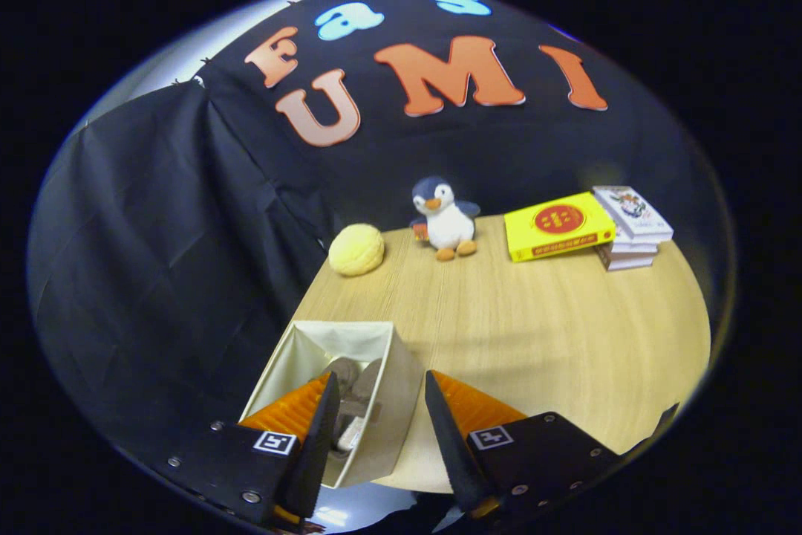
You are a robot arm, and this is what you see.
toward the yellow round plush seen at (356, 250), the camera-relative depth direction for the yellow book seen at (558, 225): farther
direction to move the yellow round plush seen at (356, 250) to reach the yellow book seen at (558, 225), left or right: right
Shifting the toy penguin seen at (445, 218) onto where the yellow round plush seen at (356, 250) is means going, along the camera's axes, 8.6 inches left, 3.1 inches down and 3.5 inches forward.
